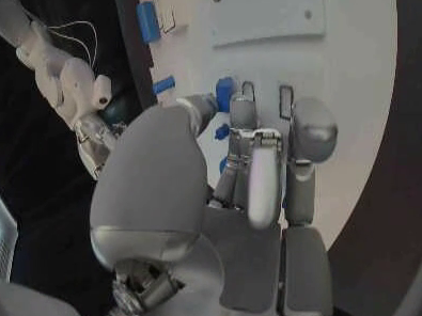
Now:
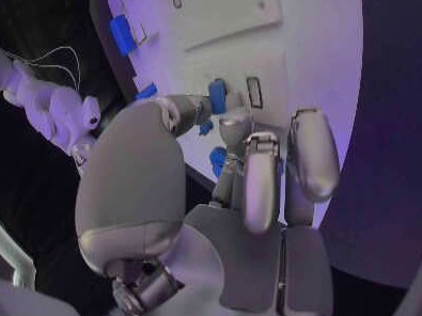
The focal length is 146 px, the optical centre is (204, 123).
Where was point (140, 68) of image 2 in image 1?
[159, 59]
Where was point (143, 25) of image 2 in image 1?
[175, 13]
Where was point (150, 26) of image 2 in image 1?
[180, 16]
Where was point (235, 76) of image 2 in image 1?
[267, 82]
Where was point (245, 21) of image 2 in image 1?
[288, 27]
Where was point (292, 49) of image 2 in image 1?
[330, 65]
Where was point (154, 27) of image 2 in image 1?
[185, 18]
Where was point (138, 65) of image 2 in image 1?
[158, 56]
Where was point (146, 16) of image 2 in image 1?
[179, 5]
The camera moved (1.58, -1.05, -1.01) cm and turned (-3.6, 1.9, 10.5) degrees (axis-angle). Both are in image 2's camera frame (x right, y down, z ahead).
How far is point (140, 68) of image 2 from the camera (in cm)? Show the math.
Same point in image 1: (159, 59)
Lens distortion: too large to triangulate
Depth by eye: about 28.0 cm
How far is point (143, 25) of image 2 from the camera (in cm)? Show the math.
Same point in image 1: (175, 13)
Lens distortion: too large to triangulate
Depth by eye: about 16.6 cm
